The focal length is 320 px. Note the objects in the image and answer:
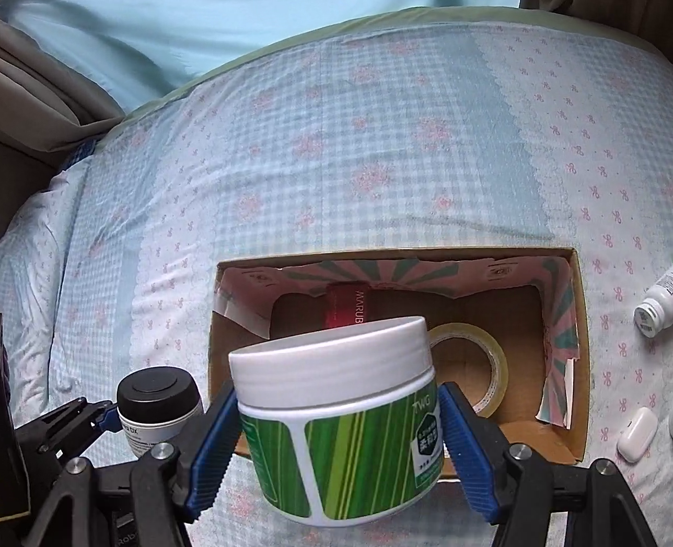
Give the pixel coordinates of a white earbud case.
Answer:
(637,433)

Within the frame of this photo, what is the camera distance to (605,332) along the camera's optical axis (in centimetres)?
24.5

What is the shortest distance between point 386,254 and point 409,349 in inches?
6.66

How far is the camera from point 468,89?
0.365m

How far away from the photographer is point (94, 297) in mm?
516

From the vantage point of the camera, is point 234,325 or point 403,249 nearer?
point 403,249

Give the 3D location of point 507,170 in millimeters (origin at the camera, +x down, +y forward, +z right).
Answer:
(-124, 321, 196)

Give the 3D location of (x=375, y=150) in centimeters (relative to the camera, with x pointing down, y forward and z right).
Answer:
(-15.5, 38.2, 4.8)

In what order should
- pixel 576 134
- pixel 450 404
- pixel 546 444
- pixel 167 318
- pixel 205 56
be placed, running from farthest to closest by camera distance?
pixel 205 56 > pixel 167 318 > pixel 576 134 > pixel 546 444 > pixel 450 404

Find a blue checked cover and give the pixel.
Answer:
[339,156]

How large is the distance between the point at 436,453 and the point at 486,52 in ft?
1.762

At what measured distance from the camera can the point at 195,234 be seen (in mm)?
447

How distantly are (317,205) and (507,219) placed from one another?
221 millimetres

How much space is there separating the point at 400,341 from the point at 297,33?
90.8cm

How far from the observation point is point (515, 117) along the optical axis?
0.333 meters

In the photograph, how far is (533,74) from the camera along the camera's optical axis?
339mm

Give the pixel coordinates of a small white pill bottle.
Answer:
(668, 297)

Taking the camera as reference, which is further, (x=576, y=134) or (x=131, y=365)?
(x=131, y=365)

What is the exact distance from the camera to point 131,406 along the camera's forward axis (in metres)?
0.149

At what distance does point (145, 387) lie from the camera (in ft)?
0.534

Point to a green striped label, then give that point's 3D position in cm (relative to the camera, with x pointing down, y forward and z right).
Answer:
(341, 422), at (3.6, 7.2, 0.1)

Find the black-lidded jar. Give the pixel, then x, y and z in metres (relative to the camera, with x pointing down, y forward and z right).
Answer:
(159, 407), at (0.073, 0.150, -0.102)
